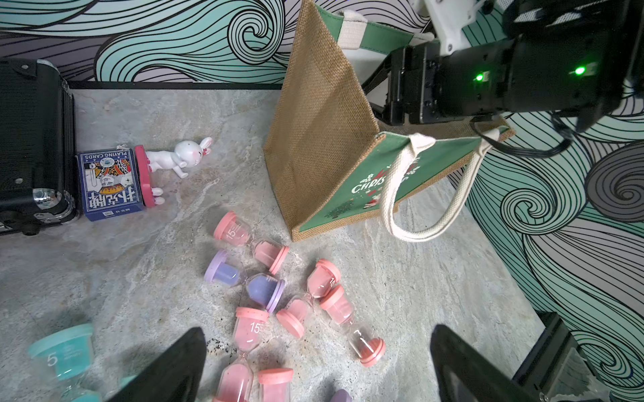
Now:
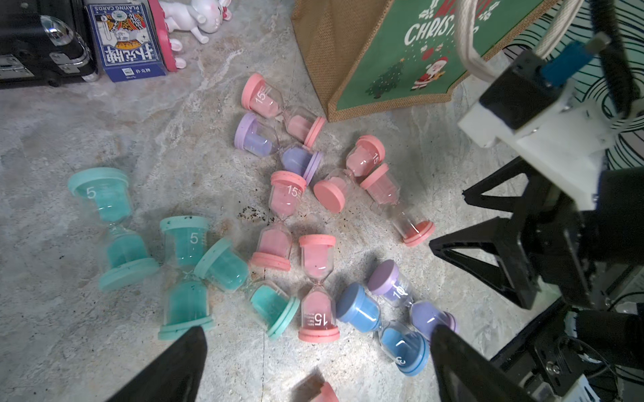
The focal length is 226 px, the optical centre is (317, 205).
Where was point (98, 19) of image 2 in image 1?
[86, 167]
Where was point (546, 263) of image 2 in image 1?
out of view
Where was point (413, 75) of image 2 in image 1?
[362, 202]
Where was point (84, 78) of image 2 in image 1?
[62, 223]
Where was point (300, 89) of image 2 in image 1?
[268, 212]
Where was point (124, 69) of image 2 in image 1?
[104, 212]
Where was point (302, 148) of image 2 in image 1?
[266, 278]
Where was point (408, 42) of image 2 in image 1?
[354, 192]
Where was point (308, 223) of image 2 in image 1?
[270, 349]
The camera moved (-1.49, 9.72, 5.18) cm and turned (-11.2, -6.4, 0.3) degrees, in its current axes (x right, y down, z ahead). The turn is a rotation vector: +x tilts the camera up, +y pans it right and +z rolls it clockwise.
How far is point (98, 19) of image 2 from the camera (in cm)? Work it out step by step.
Same point in image 1: (86, 167)
Lens distortion: small, but non-square pixels can throw off triangulation
Estimated depth ~ 26.1 cm
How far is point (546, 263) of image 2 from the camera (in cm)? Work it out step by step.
Same point in image 1: out of view, so can't triangulate
Estimated depth ~ 15.4 cm
